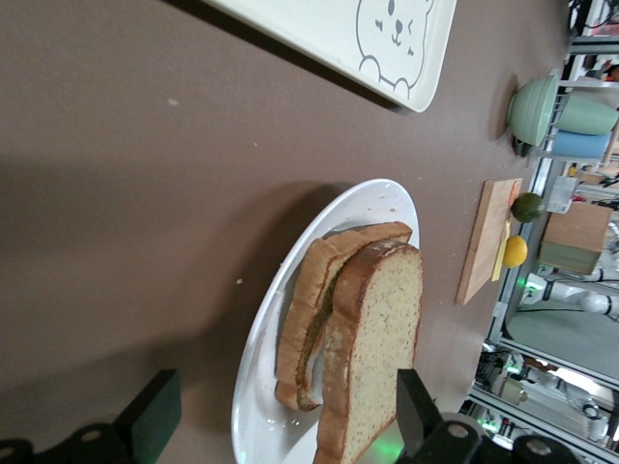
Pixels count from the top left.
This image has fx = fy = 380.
Input: So how far is the spot at pixel 164,380 from the spot at pixel 400,76? Use m.
Output: 0.266
Input: Depth of the spot at pixel 569,127 from the viewer? Use m.
Output: 0.884
Input: Given 0.3 m, is the spot at pixel 71,149 nearer the camera than that? Write 1 for yes and 0 for no.
Output: 1
Input: Pick the nearer of the spot at pixel 138,182 and the spot at pixel 400,76.
Output: spot at pixel 138,182
